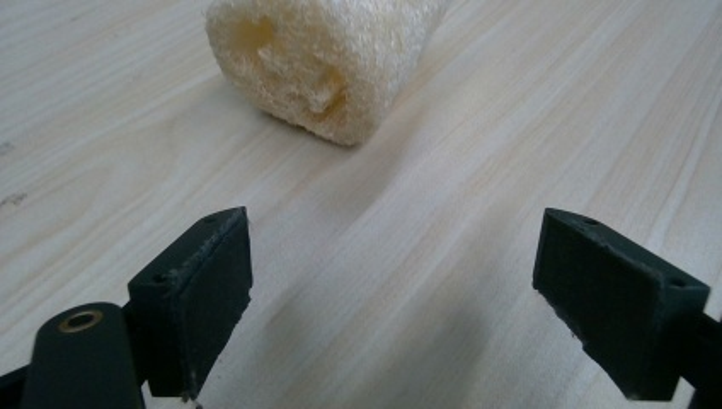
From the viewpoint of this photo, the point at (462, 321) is 118mm away.
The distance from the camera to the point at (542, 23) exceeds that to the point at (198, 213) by 55mm.
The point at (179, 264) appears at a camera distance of 67mm.
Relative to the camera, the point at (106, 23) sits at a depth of 183mm.
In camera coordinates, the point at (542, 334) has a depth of 117mm.
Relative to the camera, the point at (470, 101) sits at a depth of 162mm.
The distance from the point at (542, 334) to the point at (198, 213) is 124mm.
